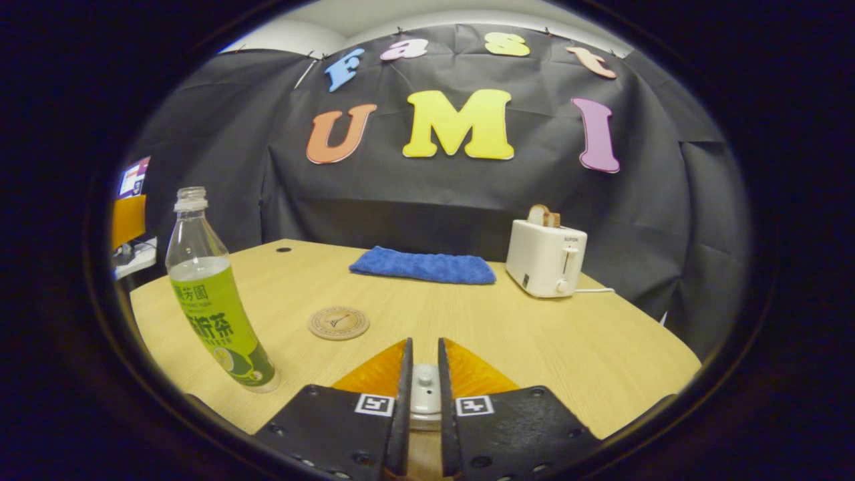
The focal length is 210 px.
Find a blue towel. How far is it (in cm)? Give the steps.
Location: (441, 268)
Endpoints: (358, 259), (494, 272)
Apparent size = sqrt((494 - 358)**2 + (272 - 259)**2) = 137 px
Physical size ~ 35.9 cm
Depth = focal length * physical size / apparent size = 210 * 35.9 / 137 = 55.0 cm
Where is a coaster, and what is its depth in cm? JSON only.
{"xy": [336, 323], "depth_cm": 27.0}
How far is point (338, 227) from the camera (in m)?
0.737
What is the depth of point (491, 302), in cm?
38.8
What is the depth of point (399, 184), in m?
0.663
